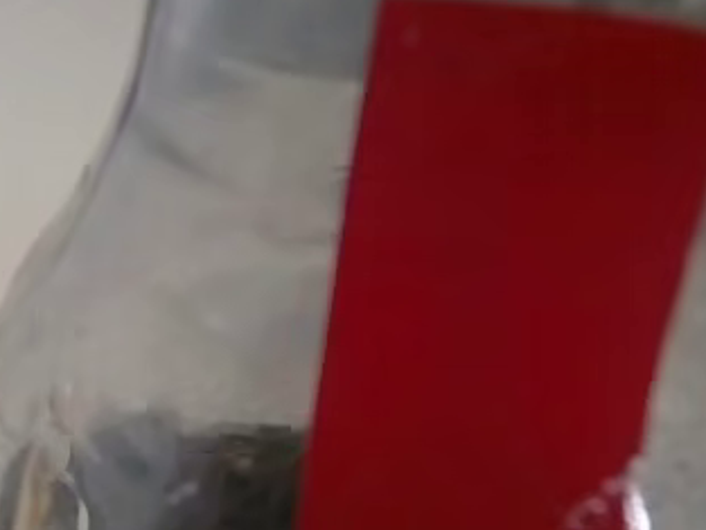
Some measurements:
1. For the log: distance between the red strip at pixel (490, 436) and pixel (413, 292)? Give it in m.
roughly 0.014 meters
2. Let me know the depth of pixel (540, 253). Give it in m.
roughly 0.079 meters
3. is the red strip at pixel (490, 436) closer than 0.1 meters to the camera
yes
